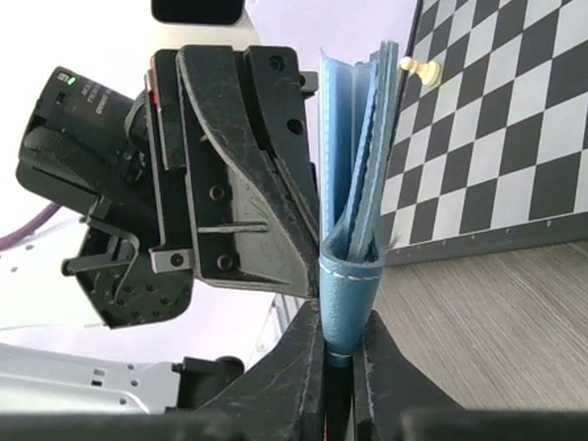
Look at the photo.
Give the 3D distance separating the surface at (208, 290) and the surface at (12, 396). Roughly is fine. About 39 centimeters
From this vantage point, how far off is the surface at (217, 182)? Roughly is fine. About 24 centimeters
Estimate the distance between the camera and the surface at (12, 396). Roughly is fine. About 45 centimeters
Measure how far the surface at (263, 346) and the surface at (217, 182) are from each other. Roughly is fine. About 62 centimeters
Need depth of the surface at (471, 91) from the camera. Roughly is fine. About 43 centimeters
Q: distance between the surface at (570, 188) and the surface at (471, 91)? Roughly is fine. About 16 centimeters
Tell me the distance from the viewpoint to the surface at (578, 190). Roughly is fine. About 29 centimeters
